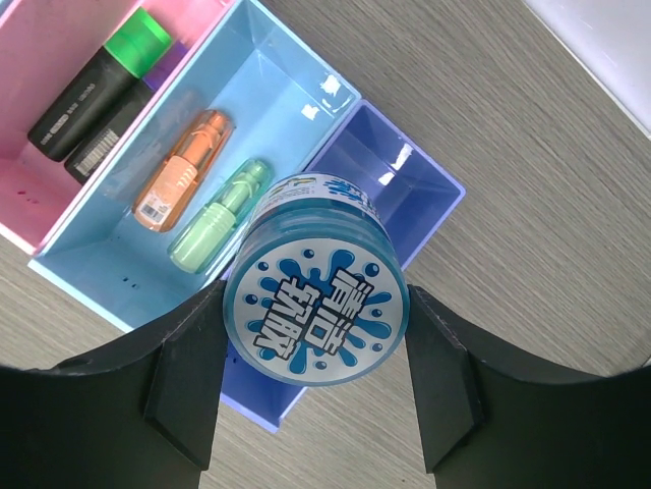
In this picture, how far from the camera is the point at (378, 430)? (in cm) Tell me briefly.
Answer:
I'd say 30.3 cm.
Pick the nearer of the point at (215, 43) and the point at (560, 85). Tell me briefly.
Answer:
The point at (215, 43) is the nearer one.
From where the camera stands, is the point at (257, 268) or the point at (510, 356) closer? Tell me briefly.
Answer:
The nearer one is the point at (510, 356).
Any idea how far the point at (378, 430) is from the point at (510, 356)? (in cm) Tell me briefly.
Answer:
Straight line: 25.3 cm.
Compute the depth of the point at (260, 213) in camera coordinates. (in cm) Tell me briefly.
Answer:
The camera is 14.7 cm from the point at (260, 213).
